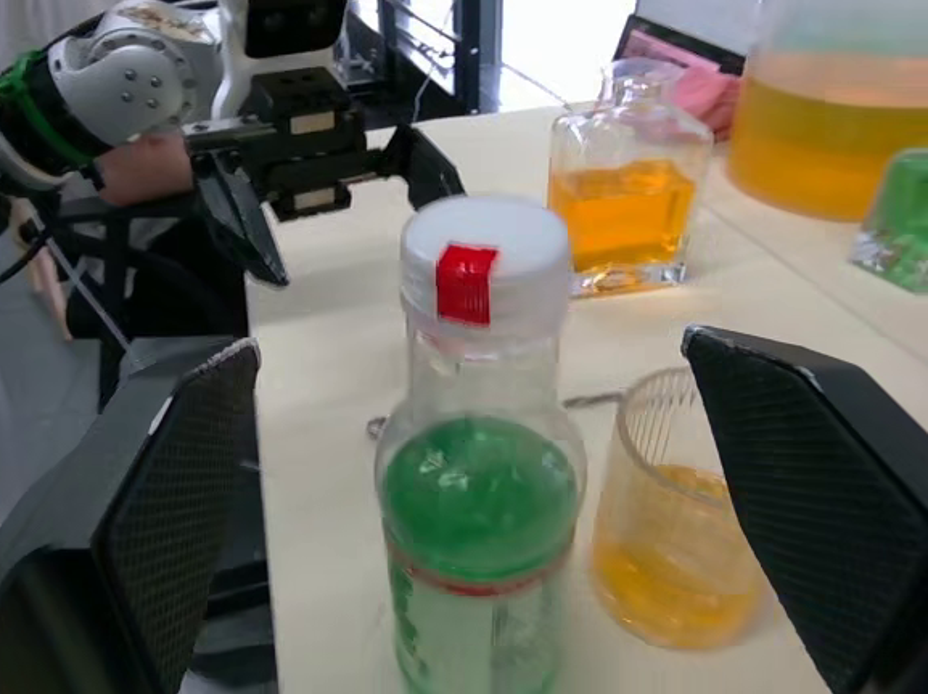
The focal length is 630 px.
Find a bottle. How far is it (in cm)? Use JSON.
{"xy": [480, 468], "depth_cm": 16.1}
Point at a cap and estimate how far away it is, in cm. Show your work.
Position in the image: (486, 259)
Edge pixels: (402, 267), (570, 267)
Span in pixels = 570 - 402 = 168 px
Real span ≈ 3.6 cm
Depth = focal length · real span / span in pixels = 630 · 3.6 / 168 = 13.5 cm
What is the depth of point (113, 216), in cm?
88.2
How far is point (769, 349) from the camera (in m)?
0.084
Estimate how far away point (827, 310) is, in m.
0.422
